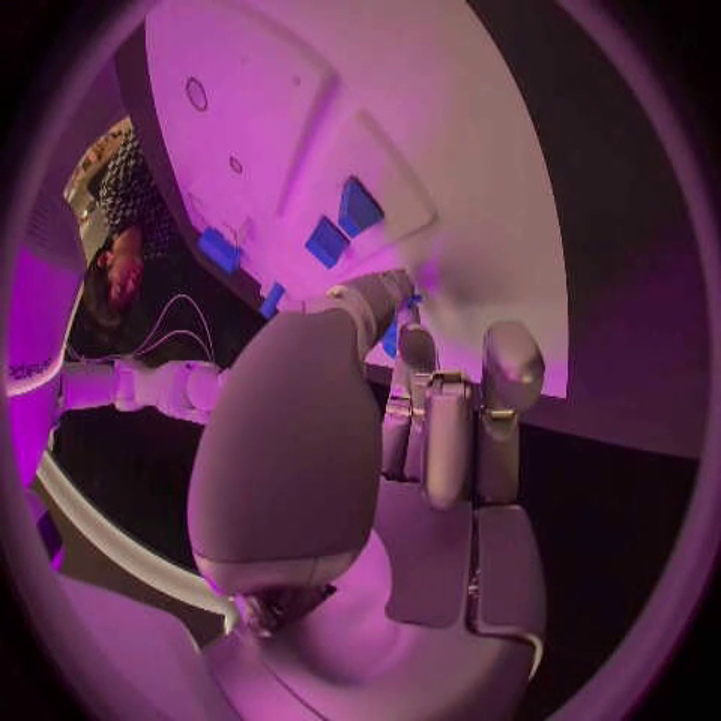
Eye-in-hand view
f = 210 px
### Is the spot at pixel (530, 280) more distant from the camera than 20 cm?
No.

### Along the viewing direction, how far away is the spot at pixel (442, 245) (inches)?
Around 4 in.

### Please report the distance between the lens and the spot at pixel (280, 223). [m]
Around 0.15 m.

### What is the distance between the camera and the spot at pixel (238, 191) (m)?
Around 0.13 m.

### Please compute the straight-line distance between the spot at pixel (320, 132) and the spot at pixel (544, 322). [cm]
Around 15 cm.

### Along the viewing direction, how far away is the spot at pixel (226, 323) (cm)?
Around 68 cm.

